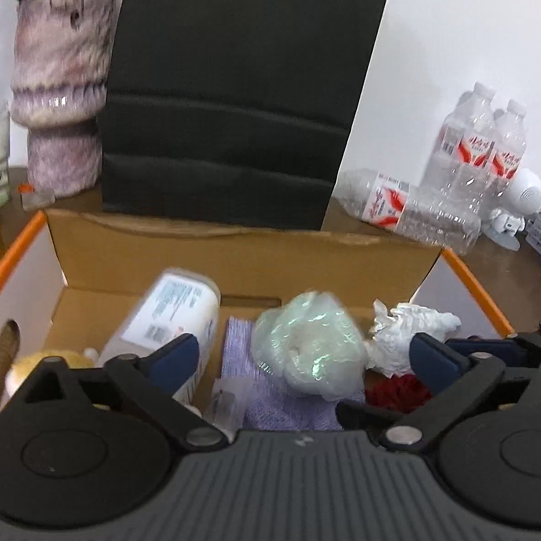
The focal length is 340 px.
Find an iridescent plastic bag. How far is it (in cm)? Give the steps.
Position in the image: (308, 343)
Opposite edges: (287, 304), (332, 400)
Size in the image = sqrt((332 - 287)^2 + (400 - 304)^2) = 106 px
Actual size ≈ 6.3 cm
Distance from the camera = focal length * actual size / size in the image = 340 * 6.3 / 106 = 20.2 cm
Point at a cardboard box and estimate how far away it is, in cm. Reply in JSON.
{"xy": [72, 277], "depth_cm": 22.8}
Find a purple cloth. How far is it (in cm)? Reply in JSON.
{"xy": [273, 409], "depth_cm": 17.7}
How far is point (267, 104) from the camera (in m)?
0.310
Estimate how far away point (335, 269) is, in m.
0.270
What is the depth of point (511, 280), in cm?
42.2
